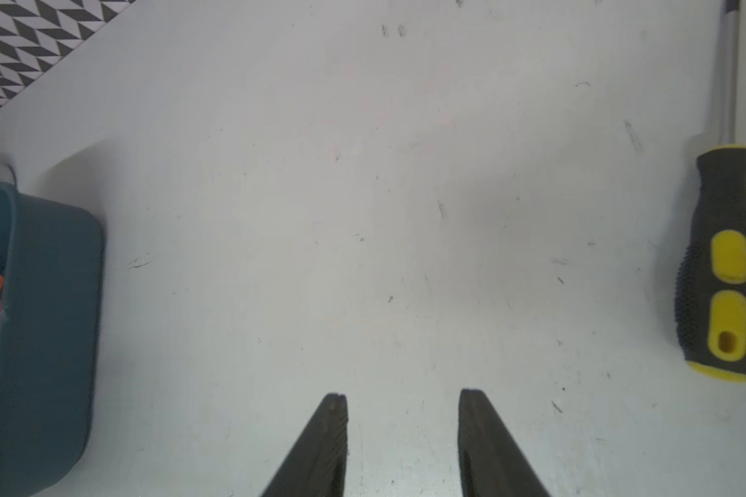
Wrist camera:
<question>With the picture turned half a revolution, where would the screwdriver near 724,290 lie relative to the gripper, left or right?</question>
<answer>left</answer>
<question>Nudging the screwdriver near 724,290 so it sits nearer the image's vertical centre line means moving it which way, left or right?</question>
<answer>left</answer>
